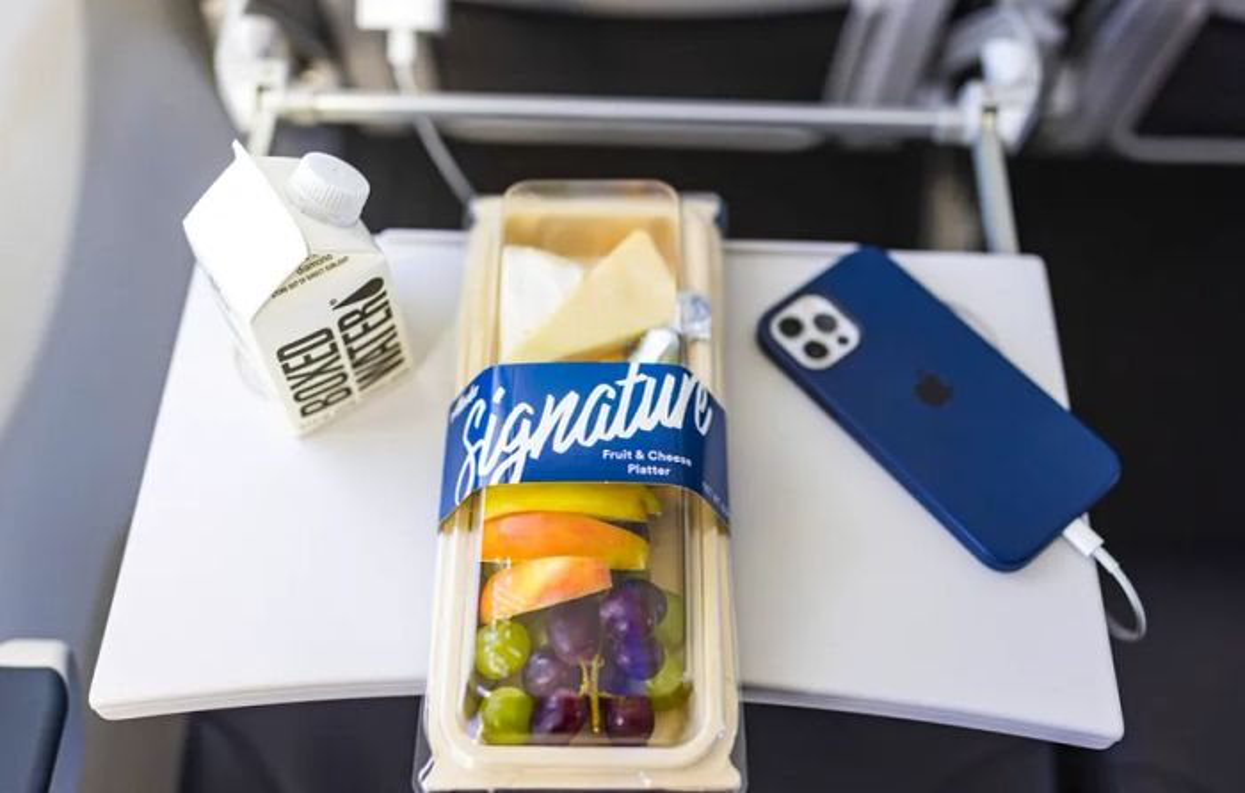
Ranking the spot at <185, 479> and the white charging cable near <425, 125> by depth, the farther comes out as the white charging cable near <425, 125>.
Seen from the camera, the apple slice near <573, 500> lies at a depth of fifty-nine centimetres.
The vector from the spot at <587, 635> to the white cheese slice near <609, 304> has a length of thirteen centimetres.
